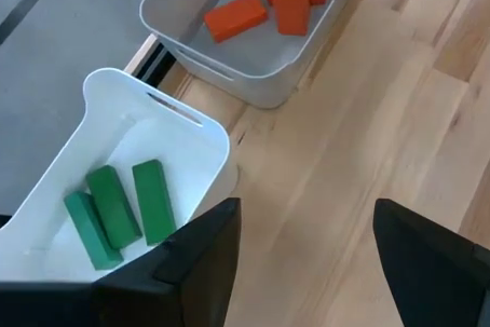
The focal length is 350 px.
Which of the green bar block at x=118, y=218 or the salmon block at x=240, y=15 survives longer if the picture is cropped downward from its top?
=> the green bar block
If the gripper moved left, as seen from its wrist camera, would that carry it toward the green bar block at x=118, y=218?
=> yes
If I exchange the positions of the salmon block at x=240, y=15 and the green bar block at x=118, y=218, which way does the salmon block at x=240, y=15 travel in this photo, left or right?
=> left
